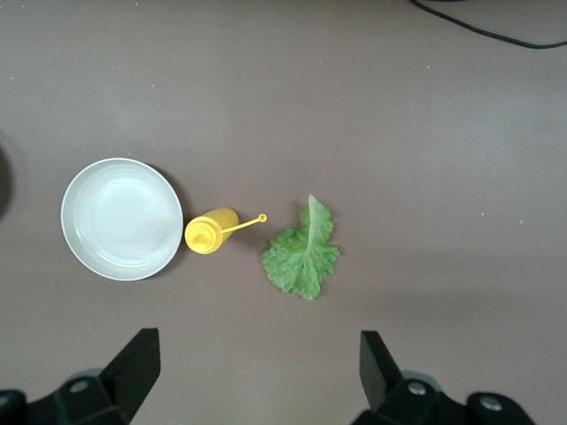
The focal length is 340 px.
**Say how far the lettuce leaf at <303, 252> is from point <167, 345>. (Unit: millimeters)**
295mm

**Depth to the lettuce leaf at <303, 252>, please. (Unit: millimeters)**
541mm

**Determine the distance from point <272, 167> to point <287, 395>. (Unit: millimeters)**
399mm

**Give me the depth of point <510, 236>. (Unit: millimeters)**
555mm

